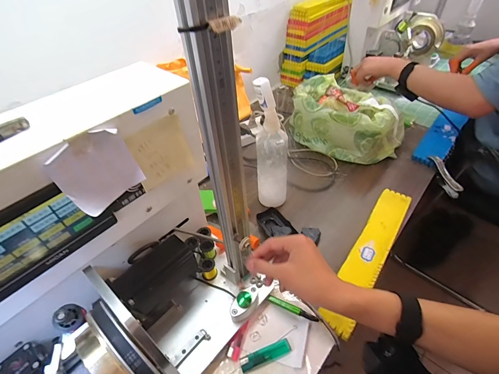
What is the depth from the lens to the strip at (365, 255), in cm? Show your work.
Opposite edges: (399, 192), (332, 328)
Physical span across the line of sight ≈ 28.7 cm
Span in pixels = √((399 - 332)² + (328 - 192)²) = 152 px
Focal length ≈ 290 px
Distance from the camera = focal length · physical span / span in pixels = 290 · 28.7 / 152 = 54.8 cm
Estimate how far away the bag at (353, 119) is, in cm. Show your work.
Opposite edges: (293, 90), (403, 139)
Physical span across the line of sight ≈ 32.1 cm
Span in pixels = √((403 - 293)² + (139 - 90)²) = 120 px
Distance from the camera = focal length · physical span / span in pixels = 290 · 32.1 / 120 = 77.6 cm
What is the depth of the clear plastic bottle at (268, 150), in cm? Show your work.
Opposite edges: (268, 79), (273, 208)
Physical span across the line of sight ≈ 25.4 cm
Span in pixels = √((273 - 268)² + (208 - 79)²) = 129 px
Distance from the camera = focal length · physical span / span in pixels = 290 · 25.4 / 129 = 57.1 cm
